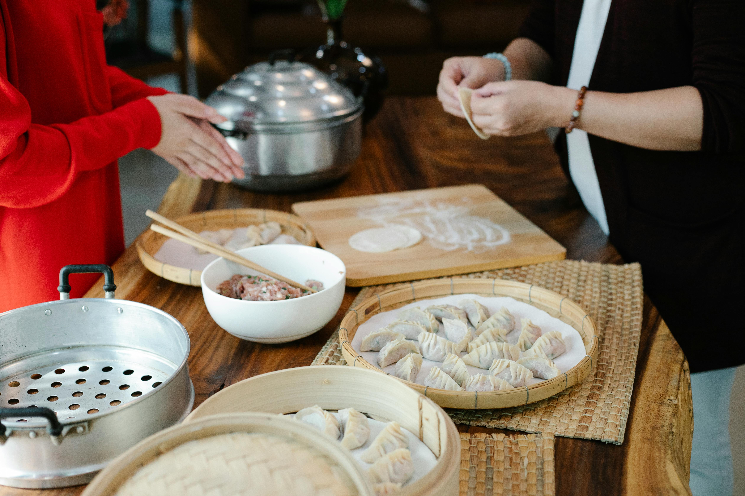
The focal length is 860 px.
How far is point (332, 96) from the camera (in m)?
1.514
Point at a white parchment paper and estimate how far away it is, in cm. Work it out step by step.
Pixel: (492, 305)
Edges: (356, 332), (577, 332)
Size in pixels = 577 − 356 = 221 px
Physical size ≈ 28.6 cm
Depth = focal length × physical size ÷ size in pixels = 860 × 28.6 ÷ 221 = 111.3 cm
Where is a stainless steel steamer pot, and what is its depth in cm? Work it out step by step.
Pixel: (290, 125)
Edges: (212, 93), (357, 155)
Size in pixels = √((357 − 212)² + (155 − 93)²) = 158 px
Physical size ≈ 27.7 cm
Depth = focal length × physical size ÷ size in pixels = 860 × 27.7 ÷ 158 = 150.8 cm
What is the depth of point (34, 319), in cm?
98.7
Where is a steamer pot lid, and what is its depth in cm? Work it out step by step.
Pixel: (281, 96)
Edges: (205, 100), (352, 94)
Size in pixels = √((352 − 205)² + (100 − 94)²) = 147 px
Physical size ≈ 25.7 cm
Depth = focal length × physical size ÷ size in pixels = 860 × 25.7 ÷ 147 = 150.4 cm
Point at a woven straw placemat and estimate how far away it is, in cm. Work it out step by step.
Pixel: (606, 376)
Edges: (313, 363), (637, 343)
Size in pixels = √((637 − 313)² + (363 − 343)²) = 325 px
Physical size ≈ 40.0 cm
Depth = focal length × physical size ÷ size in pixels = 860 × 40.0 ÷ 325 = 105.8 cm
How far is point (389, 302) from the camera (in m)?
1.145
